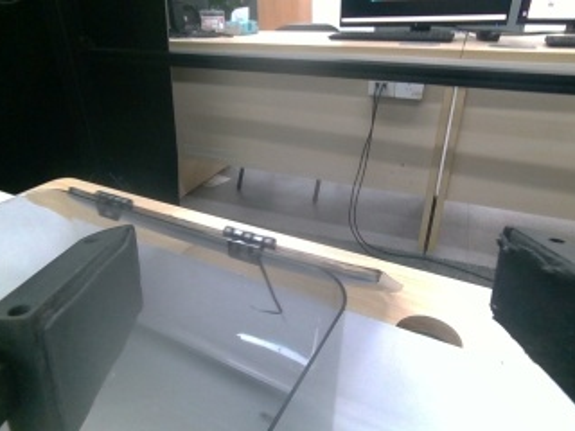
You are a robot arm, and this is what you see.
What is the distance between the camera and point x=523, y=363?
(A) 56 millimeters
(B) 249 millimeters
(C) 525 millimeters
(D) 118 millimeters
B
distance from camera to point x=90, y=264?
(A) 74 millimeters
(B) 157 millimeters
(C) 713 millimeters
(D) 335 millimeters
A
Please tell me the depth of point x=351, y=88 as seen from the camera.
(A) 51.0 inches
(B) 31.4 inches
A
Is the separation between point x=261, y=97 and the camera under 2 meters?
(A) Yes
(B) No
A
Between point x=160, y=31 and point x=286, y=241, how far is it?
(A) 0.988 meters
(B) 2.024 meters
A
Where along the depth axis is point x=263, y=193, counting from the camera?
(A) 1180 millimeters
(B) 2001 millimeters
B
